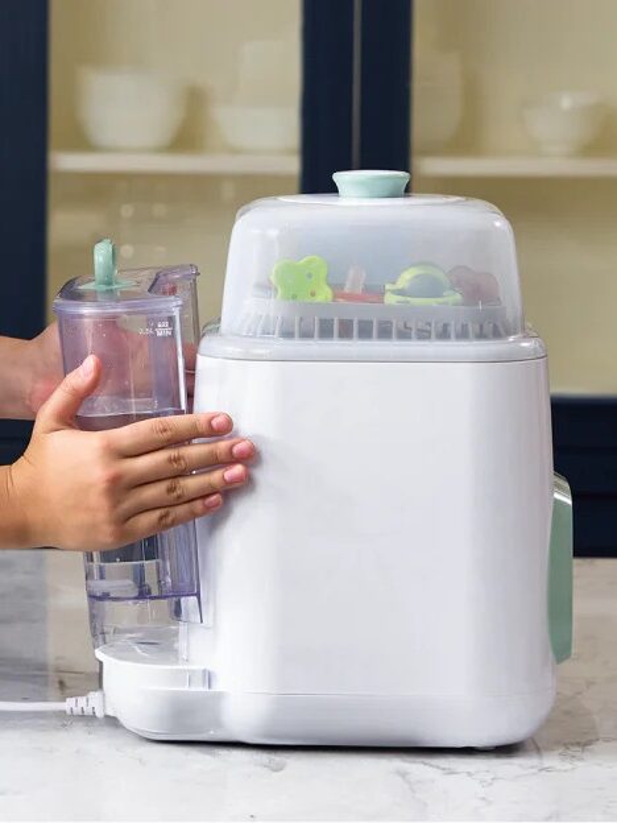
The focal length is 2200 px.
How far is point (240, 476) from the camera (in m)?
1.56
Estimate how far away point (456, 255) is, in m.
1.58
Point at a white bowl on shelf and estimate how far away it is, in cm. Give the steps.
Pixel: (129, 108)
Endpoints: (77, 100), (183, 116)
Apparent size = sqrt((183 - 77)^2 + (116 - 100)^2) = 107 px
Physical size: about 16.1 cm
Distance from the camera = focal length * physical size / apparent size = 2200 * 16.1 / 107 = 331.0 cm
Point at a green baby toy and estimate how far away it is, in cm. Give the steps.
Pixel: (422, 288)
Endpoints: (385, 286), (460, 296)
Apparent size = sqrt((460 - 385)^2 + (296 - 286)^2) = 76 px
Physical size: about 5.4 cm
Distance from the camera = focal length * physical size / apparent size = 2200 * 5.4 / 76 = 156.3 cm
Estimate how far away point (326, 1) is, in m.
3.17
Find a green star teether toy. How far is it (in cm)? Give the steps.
Pixel: (302, 280)
Endpoints: (270, 274), (331, 289)
Apparent size = sqrt((331 - 270)^2 + (289 - 274)^2) = 63 px
Physical size: about 4.5 cm
Distance from the camera = focal length * physical size / apparent size = 2200 * 4.5 / 63 = 157.1 cm
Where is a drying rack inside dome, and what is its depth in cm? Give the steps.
Pixel: (372, 321)
Endpoints: (243, 318), (506, 323)
Apparent size = sqrt((506 - 243)^2 + (323 - 318)^2) = 263 px
Physical size: about 18.8 cm
Distance from the camera = focal length * physical size / apparent size = 2200 * 18.8 / 263 = 157.3 cm
